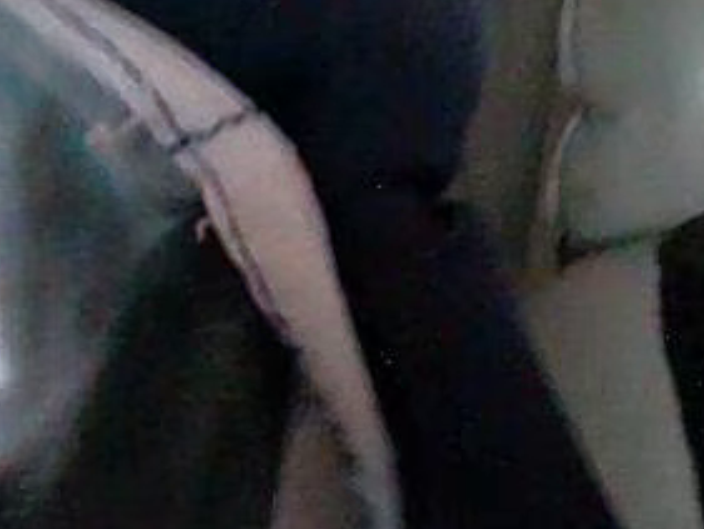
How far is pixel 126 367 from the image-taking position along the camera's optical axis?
0.227ft

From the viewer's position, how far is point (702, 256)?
9.3 centimetres

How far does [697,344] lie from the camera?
0.307 feet

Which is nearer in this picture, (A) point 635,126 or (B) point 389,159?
(B) point 389,159

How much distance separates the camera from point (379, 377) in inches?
3.36

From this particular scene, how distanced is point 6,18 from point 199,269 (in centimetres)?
2.8

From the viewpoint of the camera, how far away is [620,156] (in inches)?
17.36

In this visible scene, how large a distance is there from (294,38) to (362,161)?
0.046 ft

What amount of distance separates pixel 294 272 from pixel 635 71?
38.0cm

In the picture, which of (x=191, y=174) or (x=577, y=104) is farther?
(x=577, y=104)

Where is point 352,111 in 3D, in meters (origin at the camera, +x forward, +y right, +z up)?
(0.099, 0.000, 0.015)

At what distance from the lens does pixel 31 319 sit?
0.105 meters

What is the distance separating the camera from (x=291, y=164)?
0.266 ft

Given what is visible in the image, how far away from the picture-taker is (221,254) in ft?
0.259

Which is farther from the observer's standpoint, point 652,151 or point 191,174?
point 652,151

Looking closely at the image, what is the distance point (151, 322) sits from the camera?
73 millimetres

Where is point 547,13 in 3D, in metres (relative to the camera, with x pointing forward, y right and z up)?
(0.470, 0.093, 0.119)

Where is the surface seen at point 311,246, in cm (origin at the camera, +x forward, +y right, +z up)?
(8.0, -0.3, 0.1)

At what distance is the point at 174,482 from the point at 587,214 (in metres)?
0.412
